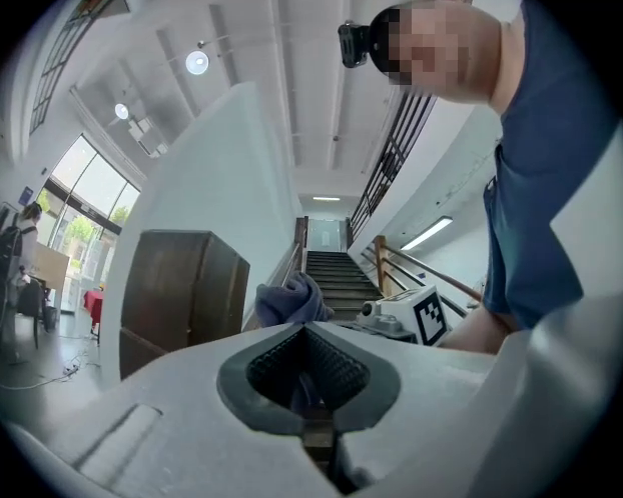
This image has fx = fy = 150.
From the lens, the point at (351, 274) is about 2.8 m away.
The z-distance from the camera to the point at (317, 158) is 4.9 m.
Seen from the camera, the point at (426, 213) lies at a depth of 2.0 m.
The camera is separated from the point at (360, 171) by 5.2 m.
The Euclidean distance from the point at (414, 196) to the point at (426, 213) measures 0.8 m.
